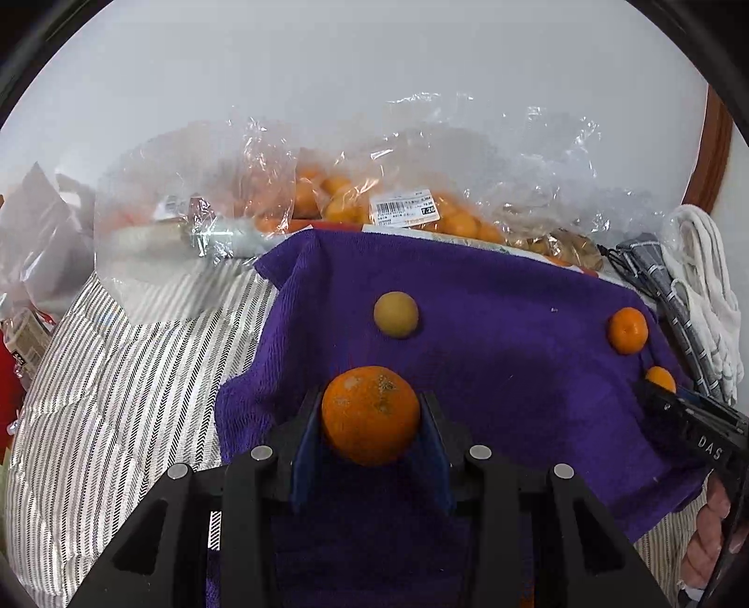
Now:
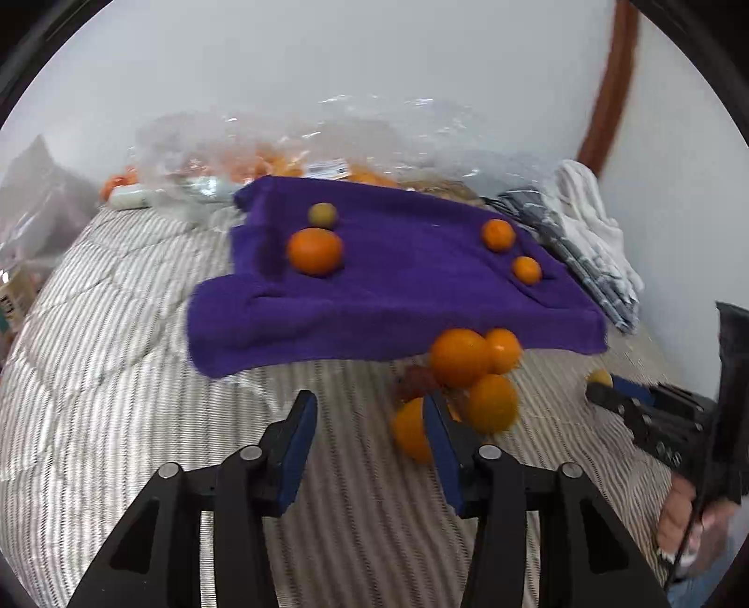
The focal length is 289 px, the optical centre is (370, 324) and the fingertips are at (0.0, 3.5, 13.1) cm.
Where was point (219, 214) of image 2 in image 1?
[240, 284]
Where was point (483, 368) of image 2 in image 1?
out of view
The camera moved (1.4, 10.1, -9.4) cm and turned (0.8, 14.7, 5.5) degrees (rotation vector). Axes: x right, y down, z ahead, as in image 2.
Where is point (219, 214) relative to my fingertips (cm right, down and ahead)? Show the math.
In image 1: (240, 284)
Lens distortion: too large to triangulate
Depth ≈ 26.2 cm
Right of the camera ≈ -16.1 cm
Down from the camera ≈ -11.8 cm
Offset = (right, down, depth) - fingertips = (-16.1, -11.8, 26.2) - (0.0, 3.5, 13.1) = (-16.1, -15.3, 13.1) cm
Would the fingertips close on that exact spot? no
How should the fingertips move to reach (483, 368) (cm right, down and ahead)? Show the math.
In image 1: out of view, so can't triangulate
Depth ≈ 16.4 cm
Right of the camera ≈ 6.9 cm
Down from the camera ≈ 2.7 cm
Offset = (right, down, depth) - fingertips = (6.9, 2.7, 16.4) - (0.0, 3.5, 13.1) = (6.9, -0.8, 3.3) cm
Would the fingertips close on that exact spot? no
